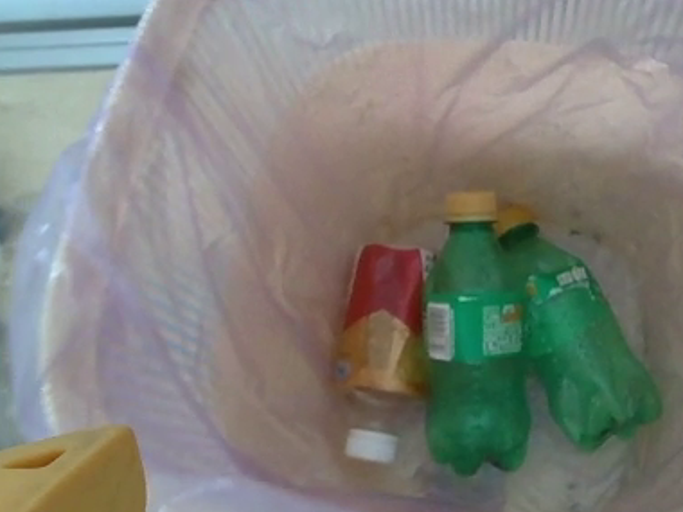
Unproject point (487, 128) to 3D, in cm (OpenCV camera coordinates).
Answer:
(8.3, -7.2, 39.0)

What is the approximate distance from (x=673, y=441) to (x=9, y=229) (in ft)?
1.649

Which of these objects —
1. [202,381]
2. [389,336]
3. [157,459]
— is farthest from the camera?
[389,336]

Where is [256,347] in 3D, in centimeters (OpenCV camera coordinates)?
(-3.7, 4.0, 32.0)

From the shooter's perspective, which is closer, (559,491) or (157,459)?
(157,459)

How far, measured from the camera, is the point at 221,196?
280 mm

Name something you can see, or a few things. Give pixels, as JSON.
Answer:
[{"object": "red-labelled clear bottle", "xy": [378, 344]}]

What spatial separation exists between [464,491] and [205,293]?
25.0cm

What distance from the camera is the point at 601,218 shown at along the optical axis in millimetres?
457

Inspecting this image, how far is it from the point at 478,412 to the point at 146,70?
0.257 meters

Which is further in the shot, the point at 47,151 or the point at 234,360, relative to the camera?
the point at 47,151

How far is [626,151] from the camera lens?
37.4 cm

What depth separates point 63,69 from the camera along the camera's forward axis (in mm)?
637

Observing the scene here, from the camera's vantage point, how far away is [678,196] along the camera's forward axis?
36.4cm

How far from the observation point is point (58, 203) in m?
0.215

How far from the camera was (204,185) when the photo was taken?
0.267m

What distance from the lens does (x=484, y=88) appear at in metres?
0.356

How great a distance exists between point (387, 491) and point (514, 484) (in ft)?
0.261
